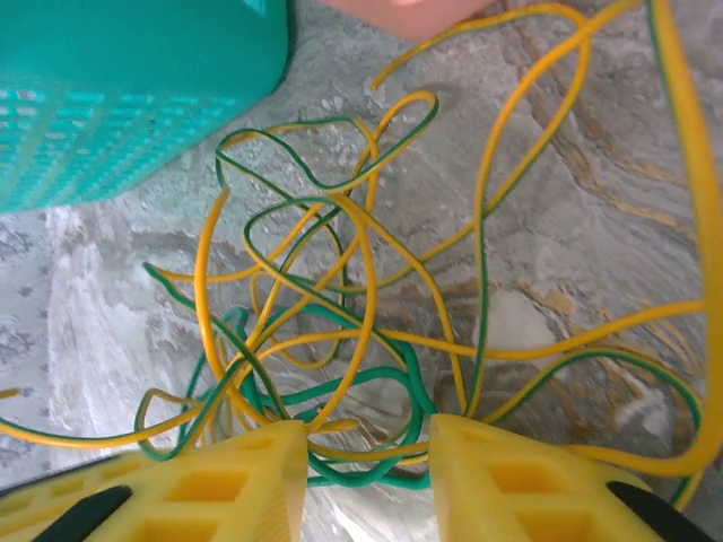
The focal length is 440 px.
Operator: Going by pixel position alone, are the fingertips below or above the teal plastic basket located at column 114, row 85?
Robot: Below
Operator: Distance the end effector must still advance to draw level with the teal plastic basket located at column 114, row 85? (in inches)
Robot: 2.2 in
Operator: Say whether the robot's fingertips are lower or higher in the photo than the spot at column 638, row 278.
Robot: Lower
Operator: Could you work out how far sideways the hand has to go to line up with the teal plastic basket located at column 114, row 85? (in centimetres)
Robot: Left: 6.6 cm
